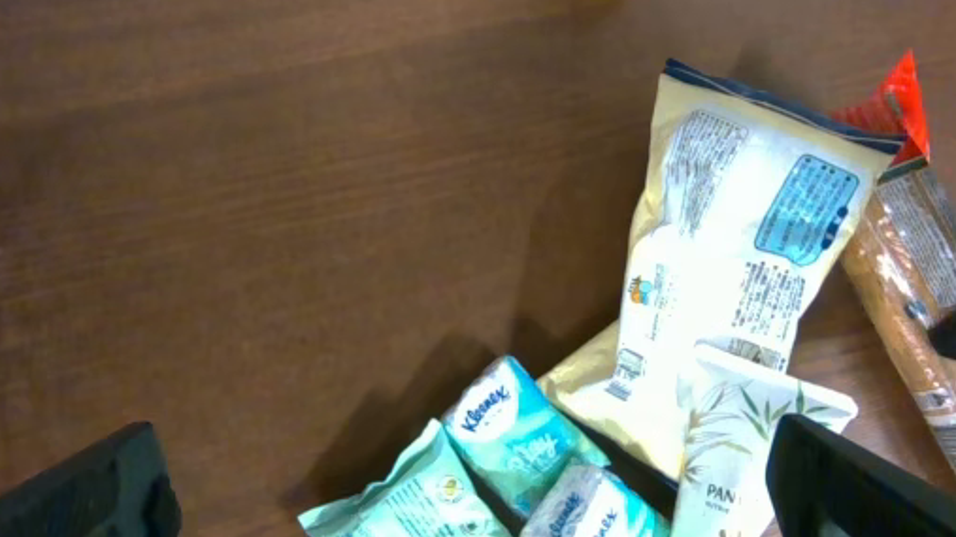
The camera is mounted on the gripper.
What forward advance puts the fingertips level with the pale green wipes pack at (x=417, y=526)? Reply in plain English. I'd say 5 inches.
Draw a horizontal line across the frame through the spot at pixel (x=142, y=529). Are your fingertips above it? Yes.
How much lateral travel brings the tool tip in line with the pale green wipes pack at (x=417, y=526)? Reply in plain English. Roughly 1 inch left.
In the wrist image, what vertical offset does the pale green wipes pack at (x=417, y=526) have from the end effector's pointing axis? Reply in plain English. A correction of 7 inches down.
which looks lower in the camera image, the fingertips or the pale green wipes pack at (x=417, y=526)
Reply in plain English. In the camera image, the pale green wipes pack at (x=417, y=526) appears lower than the fingertips.
